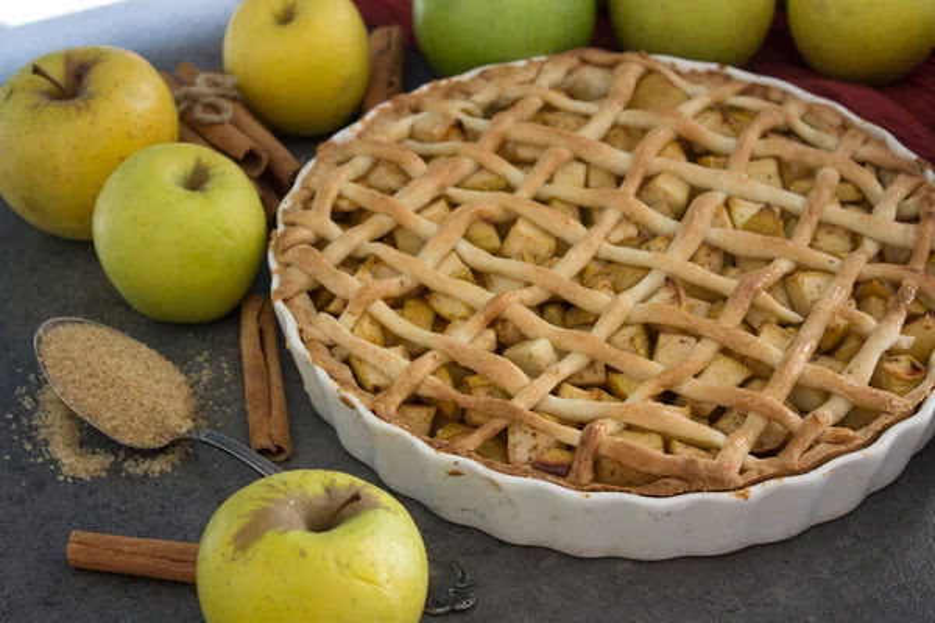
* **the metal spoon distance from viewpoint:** 0.589 m
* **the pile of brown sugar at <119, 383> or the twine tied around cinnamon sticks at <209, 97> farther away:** the twine tied around cinnamon sticks
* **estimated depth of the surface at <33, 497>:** 0.628 m
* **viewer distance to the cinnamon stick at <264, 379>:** 0.663 m
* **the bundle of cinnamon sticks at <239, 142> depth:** 0.734 m
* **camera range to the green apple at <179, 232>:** 0.657 m
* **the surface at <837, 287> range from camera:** 0.621 m
